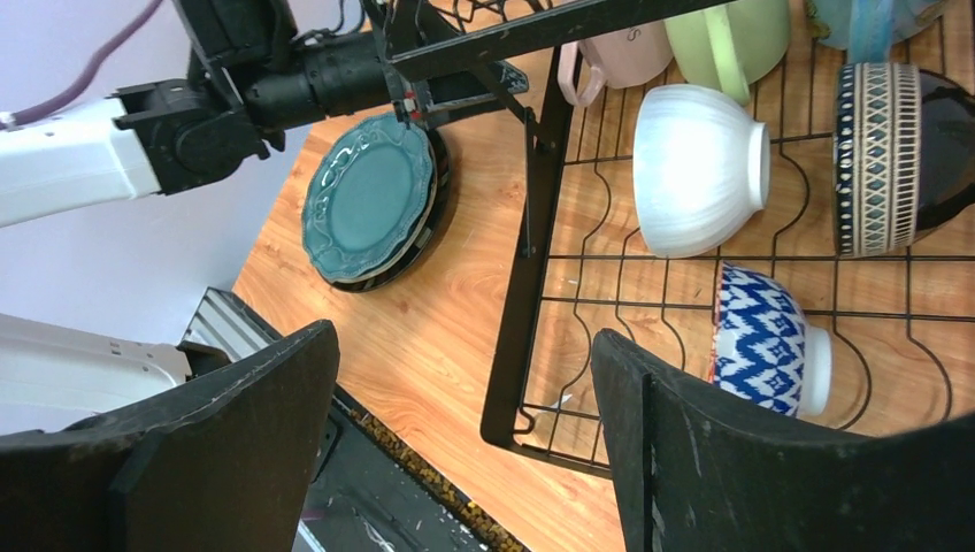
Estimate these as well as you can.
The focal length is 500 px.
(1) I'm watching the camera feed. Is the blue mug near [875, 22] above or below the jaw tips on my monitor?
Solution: Above.
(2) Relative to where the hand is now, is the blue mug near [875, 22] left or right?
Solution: Right.
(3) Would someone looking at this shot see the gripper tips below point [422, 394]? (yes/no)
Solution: No.
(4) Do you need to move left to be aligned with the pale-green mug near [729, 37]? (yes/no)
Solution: No.
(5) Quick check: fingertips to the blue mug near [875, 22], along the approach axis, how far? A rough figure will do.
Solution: 195 millimeters.
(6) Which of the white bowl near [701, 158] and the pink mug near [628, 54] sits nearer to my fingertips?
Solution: The white bowl.
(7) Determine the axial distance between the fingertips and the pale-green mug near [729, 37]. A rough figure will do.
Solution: 225 millimeters.
